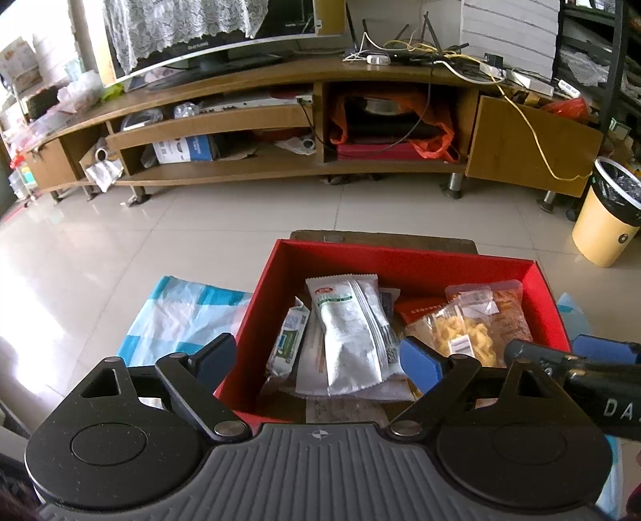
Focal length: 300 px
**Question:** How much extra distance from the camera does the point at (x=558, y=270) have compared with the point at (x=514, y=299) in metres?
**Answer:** approximately 0.395 m

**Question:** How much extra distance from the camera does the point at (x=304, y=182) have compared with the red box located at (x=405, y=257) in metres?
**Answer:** approximately 0.663 m

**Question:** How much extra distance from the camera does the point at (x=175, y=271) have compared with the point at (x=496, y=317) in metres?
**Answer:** approximately 0.493 m

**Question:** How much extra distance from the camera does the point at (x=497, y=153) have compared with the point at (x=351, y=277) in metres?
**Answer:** approximately 0.347 m

